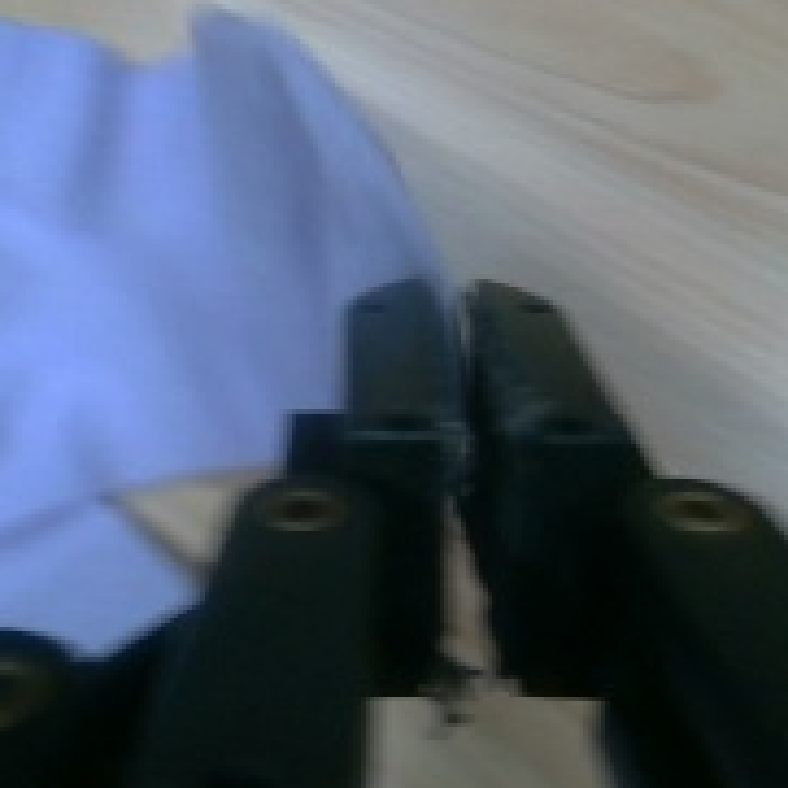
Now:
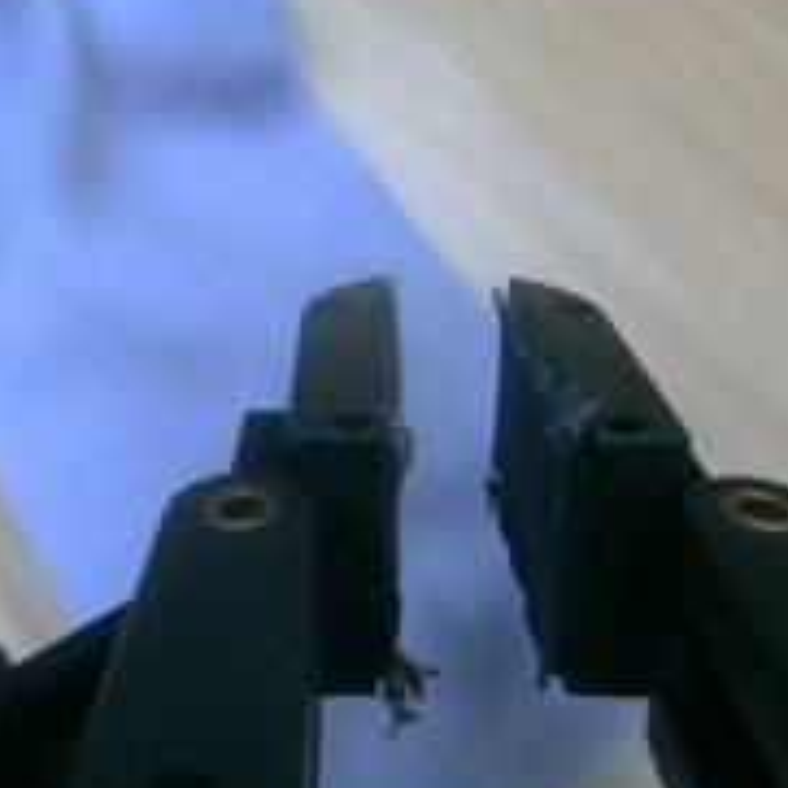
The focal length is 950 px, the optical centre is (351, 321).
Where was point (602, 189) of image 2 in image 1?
[211, 322]
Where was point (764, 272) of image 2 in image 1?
hidden
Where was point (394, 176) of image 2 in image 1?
[6, 377]
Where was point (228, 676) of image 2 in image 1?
on the gripper
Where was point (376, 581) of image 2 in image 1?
on the gripper
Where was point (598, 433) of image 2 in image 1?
on the gripper
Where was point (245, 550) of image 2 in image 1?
on the gripper
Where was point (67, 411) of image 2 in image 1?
out of view
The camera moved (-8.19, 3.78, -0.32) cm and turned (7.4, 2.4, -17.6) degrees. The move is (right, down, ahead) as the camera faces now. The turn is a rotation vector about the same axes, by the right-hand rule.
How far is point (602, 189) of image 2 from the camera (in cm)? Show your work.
Match in image 1: (211, 322)
Lens distortion: small
Corrected for the turn = (211, 322) rotated by (-7.4, -2.4, 17.6) degrees = (157, 395)
Shift in x = 157 - 602 = -445 px
Pixels from centre = 157 - 351 = -194 px
Depth = (focal length * move right - pixels from centre * move ahead) / shift = (950 * (-8.19) - (-194) * (-0.32)) / (-445) = (-7780.5 - 62.08) / (-445) = -7842.58 / (-445) = 17.6 cm
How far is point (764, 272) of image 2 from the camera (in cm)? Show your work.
Match in image 1: hidden, so can't triangulate
Estimated depth: about 17.1 cm
